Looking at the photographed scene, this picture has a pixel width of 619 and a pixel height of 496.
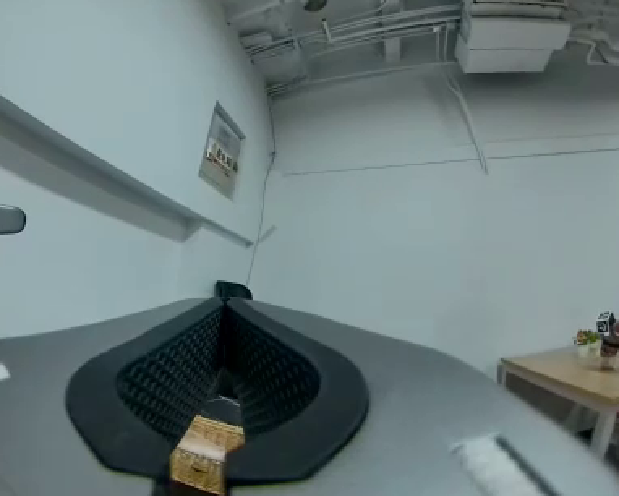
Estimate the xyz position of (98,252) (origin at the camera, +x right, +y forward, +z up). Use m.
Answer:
(-0.836, 0.764, -0.069)

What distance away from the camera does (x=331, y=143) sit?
2.034 m

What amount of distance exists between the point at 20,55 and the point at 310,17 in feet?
6.670

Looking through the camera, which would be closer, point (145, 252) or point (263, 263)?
point (145, 252)

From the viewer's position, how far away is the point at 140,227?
971 millimetres

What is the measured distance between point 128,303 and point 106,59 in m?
1.086

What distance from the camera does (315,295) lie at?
183.8 cm

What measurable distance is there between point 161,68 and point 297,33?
133.4 cm

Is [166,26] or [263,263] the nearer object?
[166,26]

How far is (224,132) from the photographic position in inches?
56.46

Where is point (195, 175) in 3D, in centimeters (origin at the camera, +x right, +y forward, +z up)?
(-58.2, 112.4, 36.1)

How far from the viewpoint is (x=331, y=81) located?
6.954 ft

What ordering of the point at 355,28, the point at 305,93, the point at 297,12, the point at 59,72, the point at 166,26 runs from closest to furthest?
the point at 59,72 < the point at 166,26 < the point at 297,12 < the point at 355,28 < the point at 305,93

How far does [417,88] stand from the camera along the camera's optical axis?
194.4 centimetres

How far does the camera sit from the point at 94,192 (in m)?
0.705

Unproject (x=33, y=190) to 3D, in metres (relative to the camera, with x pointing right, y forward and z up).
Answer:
(-0.896, 0.460, 0.128)

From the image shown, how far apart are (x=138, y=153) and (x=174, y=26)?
0.781 metres

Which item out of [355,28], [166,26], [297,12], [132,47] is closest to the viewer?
[132,47]

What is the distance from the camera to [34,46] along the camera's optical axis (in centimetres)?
24.0

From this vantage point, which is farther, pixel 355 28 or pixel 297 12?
pixel 355 28

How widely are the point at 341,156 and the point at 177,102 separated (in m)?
1.412

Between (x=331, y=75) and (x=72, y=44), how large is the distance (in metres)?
2.229

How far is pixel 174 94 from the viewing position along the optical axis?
887 mm
